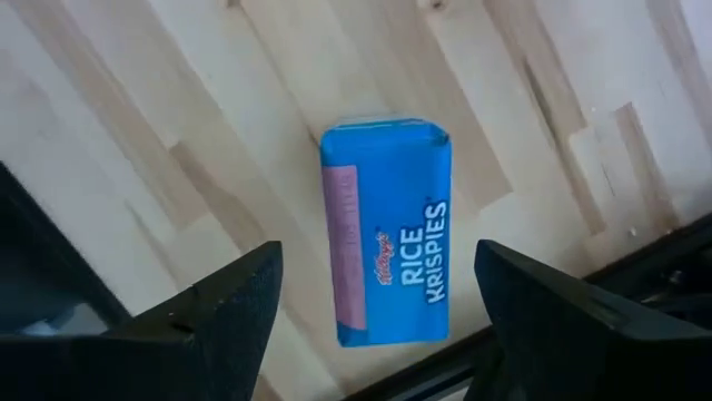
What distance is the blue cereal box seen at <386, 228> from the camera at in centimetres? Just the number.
11
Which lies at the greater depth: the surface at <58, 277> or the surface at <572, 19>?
surface at <58, 277>
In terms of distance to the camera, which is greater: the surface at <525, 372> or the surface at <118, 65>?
surface at <118, 65>
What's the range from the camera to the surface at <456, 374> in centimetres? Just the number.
25
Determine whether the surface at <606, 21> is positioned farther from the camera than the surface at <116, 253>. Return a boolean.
False
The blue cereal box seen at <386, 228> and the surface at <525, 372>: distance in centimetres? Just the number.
5
